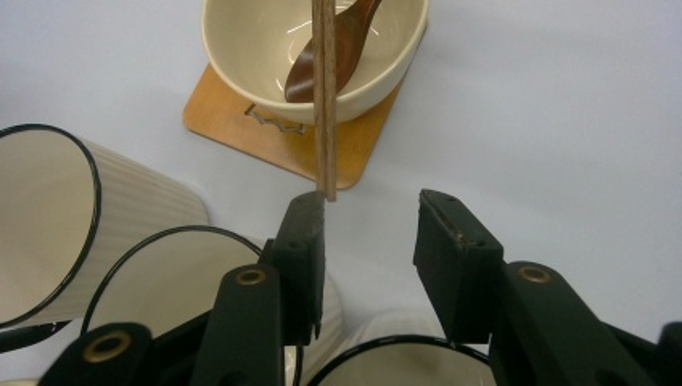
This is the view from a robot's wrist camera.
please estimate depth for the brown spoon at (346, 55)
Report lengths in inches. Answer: It's roughly 7.7 inches from the lens.
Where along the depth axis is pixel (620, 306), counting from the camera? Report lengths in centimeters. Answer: I'd say 18.6 centimeters.
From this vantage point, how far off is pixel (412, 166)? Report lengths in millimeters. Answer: That's 221 millimeters.
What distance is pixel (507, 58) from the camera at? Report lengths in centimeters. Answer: About 22.5 centimeters from the camera.
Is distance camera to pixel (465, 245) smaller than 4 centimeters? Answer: No
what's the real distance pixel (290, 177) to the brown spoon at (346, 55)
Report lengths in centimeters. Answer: My estimate is 8.5 centimeters.
